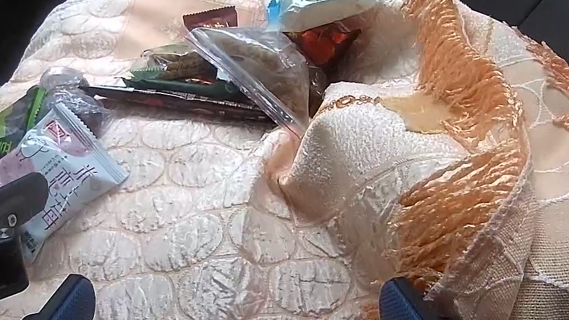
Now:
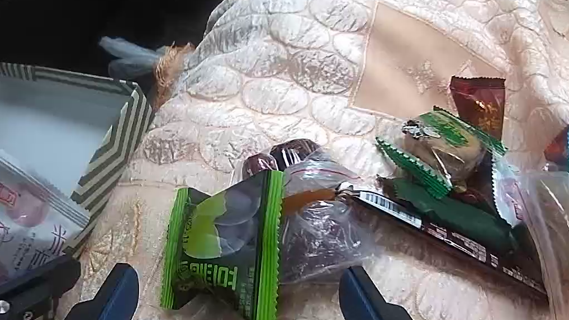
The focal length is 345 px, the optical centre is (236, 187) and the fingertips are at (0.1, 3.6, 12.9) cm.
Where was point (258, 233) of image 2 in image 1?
[26, 121]
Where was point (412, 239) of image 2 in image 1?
[140, 108]
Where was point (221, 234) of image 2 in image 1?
[6, 124]
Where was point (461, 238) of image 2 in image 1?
[170, 92]
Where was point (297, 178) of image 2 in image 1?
[49, 85]
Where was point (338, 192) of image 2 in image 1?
[74, 84]
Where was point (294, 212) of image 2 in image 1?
[45, 101]
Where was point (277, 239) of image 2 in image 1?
[34, 122]
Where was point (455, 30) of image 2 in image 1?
out of view
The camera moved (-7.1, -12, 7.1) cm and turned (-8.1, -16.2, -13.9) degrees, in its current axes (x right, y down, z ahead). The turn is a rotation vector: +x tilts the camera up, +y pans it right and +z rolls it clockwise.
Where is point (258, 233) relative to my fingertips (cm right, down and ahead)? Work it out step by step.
Same point in image 1: (26, 121)
Lens distortion: too large to triangulate
Estimated depth ≈ 13.2 cm
Right of the camera = (x − centre x) × depth ÷ focal length = (258 − 236) × 13.2 ÷ 345 = 0.8 cm
Down from the camera = (y − centre y) × depth ÷ focal length = (233 − 187) × 13.2 ÷ 345 = 1.8 cm
Offset = (right, down, depth) − fingertips = (0.8, 1.8, 13.2) − (0.1, 3.6, 12.9) = (0.7, -1.8, 0.3) cm
Between the fingers? maybe
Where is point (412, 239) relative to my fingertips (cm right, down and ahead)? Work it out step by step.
Same point in image 1: (140, 108)
Lens distortion: significant, but it mostly cancels in the depth
Without the rotation = (140, 108) rotated by (8.1, 16.2, 13.9) degrees = (265, 48)
Shift in y = 48 − 239 = -191 px
Pixels from centre = 48 − 187 = -139 px
Depth = (focal length × move down − pixels from centre × move ahead) ÷ shift = (345 × (-12) − (-139) × 7.1) ÷ (-191) = (-4140 − (-986.9)) ÷ (-191) = -3153.1 ÷ (-191) = 16.5 cm
Right of the camera ≈ 9.3 cm
Down from the camera ≈ 2.8 cm
Offset = (right, down, depth) − fingertips = (9.3, 2.8, 16.5) − (0.1, 3.6, 12.9) = (9.2, -0.8, 3.6) cm
Between the fingers? no
